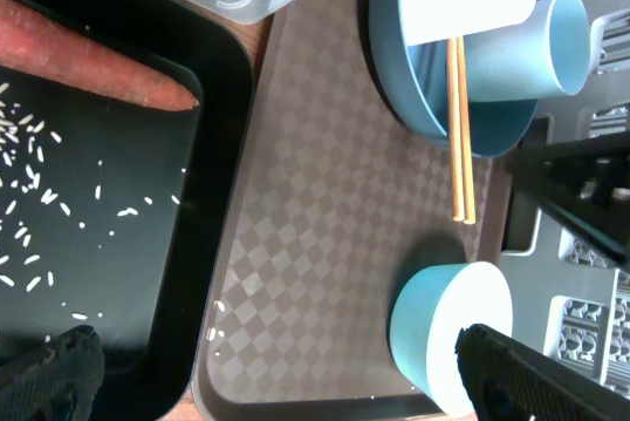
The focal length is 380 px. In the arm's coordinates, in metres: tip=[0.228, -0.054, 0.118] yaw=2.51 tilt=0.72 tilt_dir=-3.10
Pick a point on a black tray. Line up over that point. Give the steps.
Black tray: pixel (138, 279)
Spot straight below the gripper: (141, 269)
Offset right in the image ~ -0.001 m
Offset up in the image ~ -0.005 m
Image right, in the arm's axes = (cos(yaw), sin(yaw)) = (cos(2.51), sin(2.51)) = (-0.807, 0.590)
Image up, in the arm's axes = (-sin(yaw), cos(yaw)) = (-0.590, -0.807)
Move = offset right * image right + offset up * image up = -0.001 * (-0.807, 0.590) + (-0.005) * (-0.590, -0.807) = (0.004, 0.003) m
New position = tip + move = (0.228, -0.054) + (0.004, 0.003) = (0.232, -0.051) m
Length of the move = sqrt(0.004**2 + 0.003**2) = 0.005 m
Lined up to begin with (within 0.02 m)? 0.005 < 0.02, so yes
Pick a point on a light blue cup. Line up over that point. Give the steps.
Light blue cup: pixel (453, 297)
Spot straight below the gripper: (141, 269)
Offset right in the image ~ 0.207 m
Offset up in the image ~ -0.032 m
Image right, in the arm's axes = (cos(yaw), sin(yaw)) = (cos(2.51), sin(2.51)) = (-0.807, 0.590)
Image up, in the arm's axes = (-sin(yaw), cos(yaw)) = (-0.590, -0.807)
Move = offset right * image right + offset up * image up = 0.207 * (-0.807, 0.590) + (-0.032) * (-0.590, -0.807) = (-0.148, 0.148) m
New position = tip + move = (0.228, -0.054) + (-0.148, 0.148) = (0.080, 0.094) m
Length of the move = sqrt((-0.148)**2 + 0.148**2) = 0.209 m
Lined up to begin with (within 0.02 m)? 0.209 >= 0.02, so no
